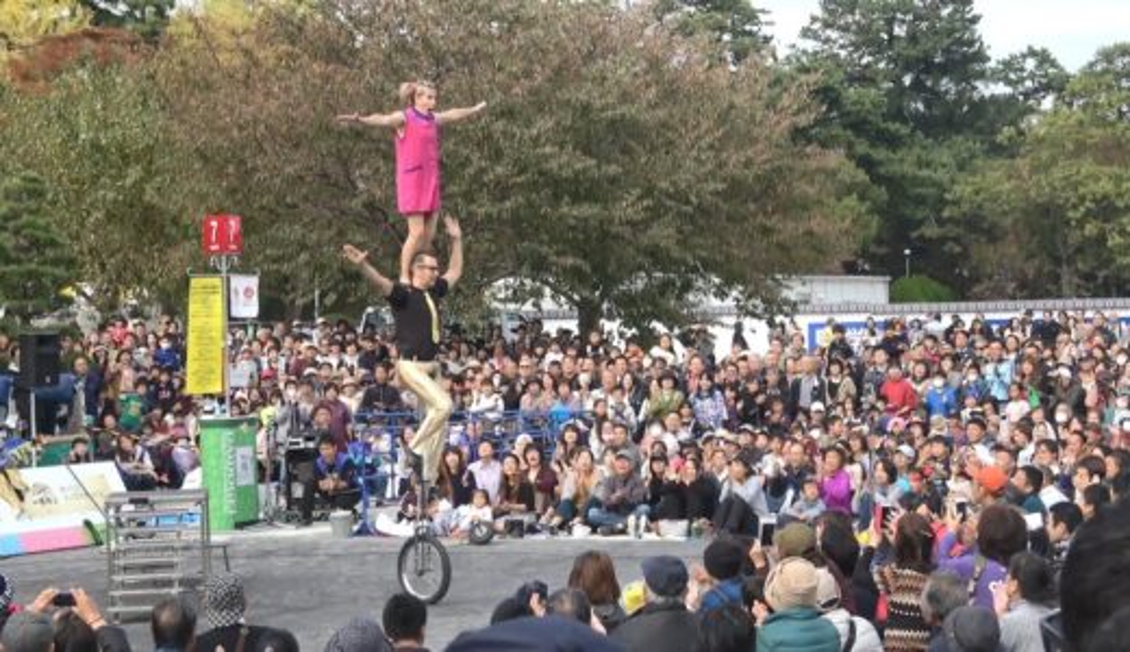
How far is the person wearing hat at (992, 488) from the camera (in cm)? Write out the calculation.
Opposite edges: (986, 465), (986, 505)
True size ≈ 29.1 cm
Size in the image = 505 - 465 = 40 px
Focal length ≈ 1900 px
Depth = focal length * true size / size in the image = 1900 * 29.1 / 40 = 1382.2 cm
